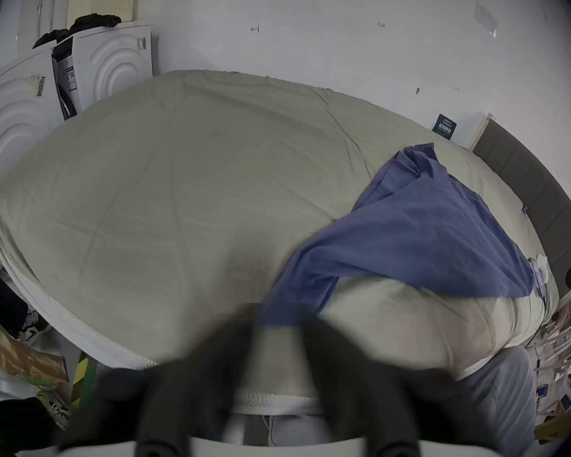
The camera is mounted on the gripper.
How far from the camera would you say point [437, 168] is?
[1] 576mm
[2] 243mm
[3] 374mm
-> [3] 374mm
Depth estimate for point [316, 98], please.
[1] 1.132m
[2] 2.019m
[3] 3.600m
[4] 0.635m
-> [4] 0.635m
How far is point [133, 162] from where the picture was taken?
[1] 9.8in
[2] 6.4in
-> [1] 9.8in
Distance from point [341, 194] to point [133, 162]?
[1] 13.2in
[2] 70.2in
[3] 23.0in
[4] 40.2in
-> [1] 13.2in
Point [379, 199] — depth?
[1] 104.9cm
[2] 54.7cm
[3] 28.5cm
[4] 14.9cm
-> [3] 28.5cm
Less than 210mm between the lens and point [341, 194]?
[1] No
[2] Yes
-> [1] No
